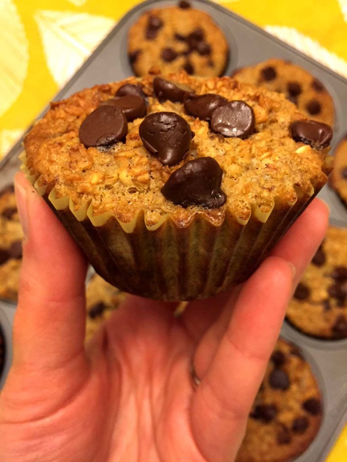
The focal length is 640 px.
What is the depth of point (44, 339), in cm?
17.4
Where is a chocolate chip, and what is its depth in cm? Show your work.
Position in the image: (196, 184)
Edge pixels: (161, 189), (221, 180)
Size in the image = √((221 − 161)² + (189 − 180)²) = 61 px
Real size ≈ 1.3 cm
Distance = focal length × real size / size in the image = 640 × 1.3 / 61 = 13.6 cm
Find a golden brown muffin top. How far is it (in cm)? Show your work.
Position in the image: (147, 174)
Edge pixels: (26, 155), (325, 155)
Size in the image = 325 − 26 = 299 px
Real size ≈ 7.1 cm
Distance = focal length × real size / size in the image = 640 × 7.1 / 299 = 15.2 cm
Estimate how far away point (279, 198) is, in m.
0.148
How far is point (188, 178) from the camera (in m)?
0.139
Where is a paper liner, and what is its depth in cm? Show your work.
Position in the image: (175, 245)
Edge pixels: (75, 241), (272, 247)
Size in the image = √((272 − 75)² + (247 − 241)²) = 197 px
Real size ≈ 4.8 cm
Distance = focal length × real size / size in the image = 640 × 4.8 / 197 = 15.6 cm
